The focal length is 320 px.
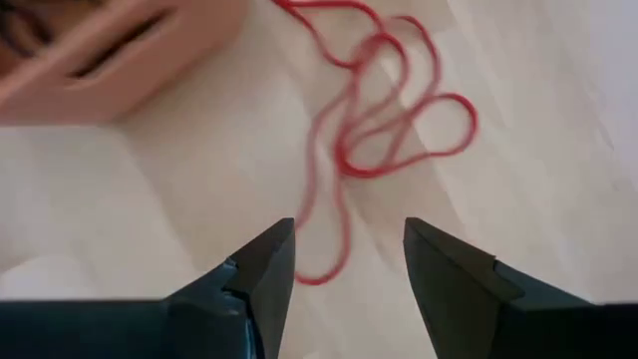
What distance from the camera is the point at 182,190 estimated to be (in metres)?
0.175

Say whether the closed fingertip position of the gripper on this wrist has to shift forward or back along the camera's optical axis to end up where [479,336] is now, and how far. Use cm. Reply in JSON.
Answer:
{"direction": "back", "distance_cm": 4.3}

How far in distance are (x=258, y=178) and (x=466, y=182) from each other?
0.371 ft

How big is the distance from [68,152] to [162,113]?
0.055 meters

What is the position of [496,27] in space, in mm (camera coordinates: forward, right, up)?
(176, 98, 83)

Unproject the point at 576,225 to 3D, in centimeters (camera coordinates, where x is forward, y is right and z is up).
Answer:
(17.9, 14.4, -2.6)

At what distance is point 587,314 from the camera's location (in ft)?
0.138

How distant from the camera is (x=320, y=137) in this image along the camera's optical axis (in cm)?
17.5

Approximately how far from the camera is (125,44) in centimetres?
10.8

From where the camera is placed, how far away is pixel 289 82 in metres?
0.174

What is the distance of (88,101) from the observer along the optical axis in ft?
0.423

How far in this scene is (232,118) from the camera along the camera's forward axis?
174 millimetres

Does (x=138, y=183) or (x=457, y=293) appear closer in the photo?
(x=457, y=293)

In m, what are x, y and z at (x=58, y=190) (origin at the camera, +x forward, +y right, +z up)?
(0.173, -0.140, -0.007)

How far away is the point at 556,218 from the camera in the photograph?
178 millimetres

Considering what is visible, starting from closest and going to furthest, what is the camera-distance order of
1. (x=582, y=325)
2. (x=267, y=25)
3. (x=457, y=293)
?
(x=582, y=325)
(x=457, y=293)
(x=267, y=25)

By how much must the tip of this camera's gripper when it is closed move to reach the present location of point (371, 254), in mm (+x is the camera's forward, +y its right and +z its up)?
(68, 19, -23)

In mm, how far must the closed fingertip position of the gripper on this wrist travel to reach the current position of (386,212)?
73

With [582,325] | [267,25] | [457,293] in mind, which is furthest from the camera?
[267,25]

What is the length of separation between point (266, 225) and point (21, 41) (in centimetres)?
15.7

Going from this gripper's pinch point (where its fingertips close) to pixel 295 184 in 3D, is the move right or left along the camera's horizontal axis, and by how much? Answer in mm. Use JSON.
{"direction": "left", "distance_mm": 22}

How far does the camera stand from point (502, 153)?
6.97 inches

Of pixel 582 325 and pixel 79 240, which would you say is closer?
pixel 582 325

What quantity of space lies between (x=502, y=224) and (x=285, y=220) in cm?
13.7

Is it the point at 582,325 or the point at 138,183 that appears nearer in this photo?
the point at 582,325

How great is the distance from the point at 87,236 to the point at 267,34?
146mm

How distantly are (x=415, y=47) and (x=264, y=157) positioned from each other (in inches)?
3.97
